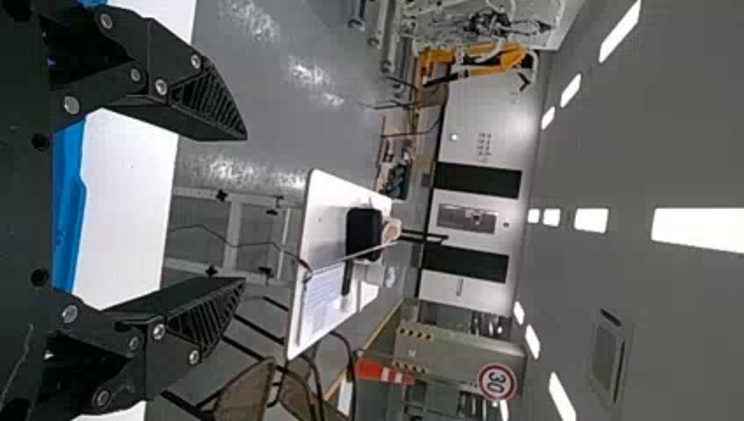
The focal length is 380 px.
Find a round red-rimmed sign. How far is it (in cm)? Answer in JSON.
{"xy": [497, 379], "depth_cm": 451.2}
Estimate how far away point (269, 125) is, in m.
2.251
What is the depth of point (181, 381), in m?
1.763
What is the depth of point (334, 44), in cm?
294.0
